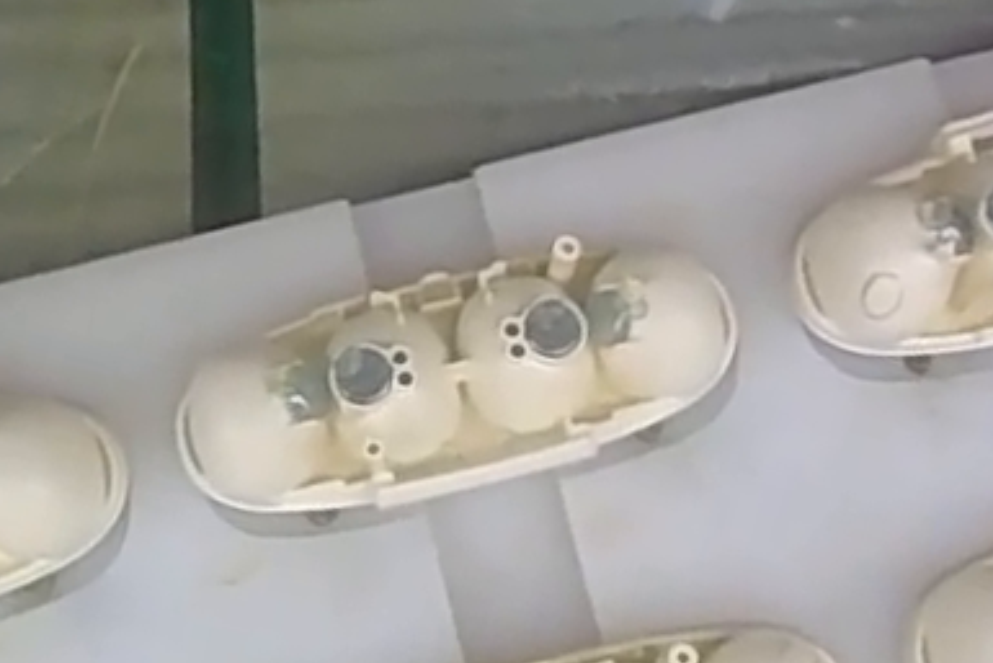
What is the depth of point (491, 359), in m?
0.17
